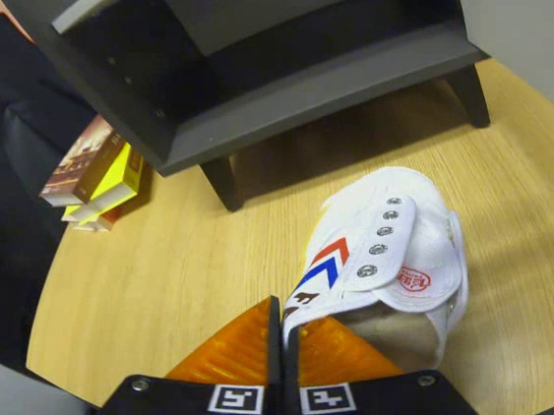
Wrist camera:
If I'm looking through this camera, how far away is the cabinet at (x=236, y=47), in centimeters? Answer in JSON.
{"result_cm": 47.0}
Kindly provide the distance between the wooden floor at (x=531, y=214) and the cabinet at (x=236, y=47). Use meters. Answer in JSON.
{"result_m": 0.502}
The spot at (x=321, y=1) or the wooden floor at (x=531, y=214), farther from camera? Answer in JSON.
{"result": "spot at (x=321, y=1)"}
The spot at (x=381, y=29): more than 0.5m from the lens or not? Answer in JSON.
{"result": false}
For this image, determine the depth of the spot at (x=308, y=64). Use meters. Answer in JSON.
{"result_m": 0.338}
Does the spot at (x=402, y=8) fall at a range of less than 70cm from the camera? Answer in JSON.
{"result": true}
